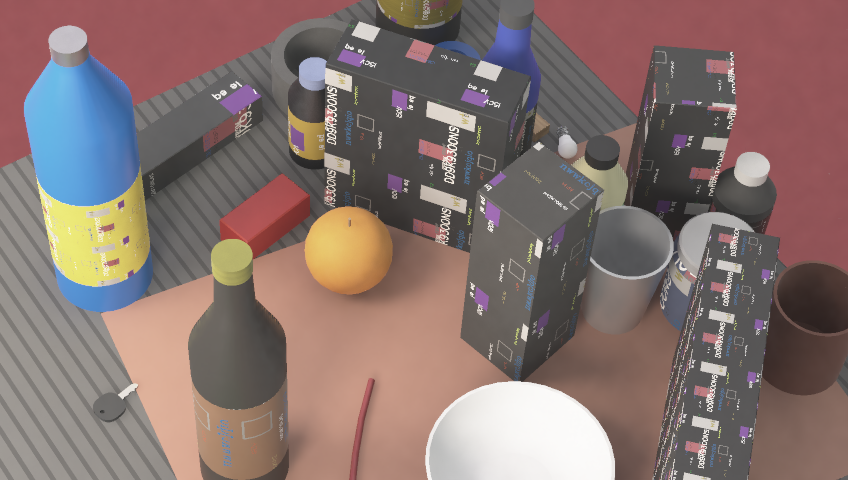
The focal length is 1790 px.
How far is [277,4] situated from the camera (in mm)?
2863

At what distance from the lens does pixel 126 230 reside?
154.8 cm

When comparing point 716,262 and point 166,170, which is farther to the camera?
point 166,170

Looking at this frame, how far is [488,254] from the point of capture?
4.924ft

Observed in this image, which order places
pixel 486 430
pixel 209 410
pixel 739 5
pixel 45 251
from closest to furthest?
pixel 209 410 < pixel 486 430 < pixel 45 251 < pixel 739 5

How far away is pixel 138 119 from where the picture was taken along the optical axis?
176.4 cm

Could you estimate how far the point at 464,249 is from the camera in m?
1.682

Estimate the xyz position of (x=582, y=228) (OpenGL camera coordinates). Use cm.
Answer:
(13.1, 0.9, -147.8)

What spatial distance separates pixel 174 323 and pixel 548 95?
0.457 meters

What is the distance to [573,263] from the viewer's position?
151.3 centimetres

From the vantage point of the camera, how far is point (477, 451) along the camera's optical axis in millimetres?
1547

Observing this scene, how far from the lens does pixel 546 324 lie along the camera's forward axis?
1554mm

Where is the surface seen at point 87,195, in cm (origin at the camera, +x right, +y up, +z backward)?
(-28.0, 3.7, -148.9)

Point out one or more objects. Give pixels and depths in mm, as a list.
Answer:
- cup [624,254]: 1635 mm
- box [196,131]: 1709 mm

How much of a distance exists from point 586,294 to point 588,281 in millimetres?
25

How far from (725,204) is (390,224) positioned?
314mm

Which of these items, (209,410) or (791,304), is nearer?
(209,410)

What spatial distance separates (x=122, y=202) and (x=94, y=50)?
1320mm
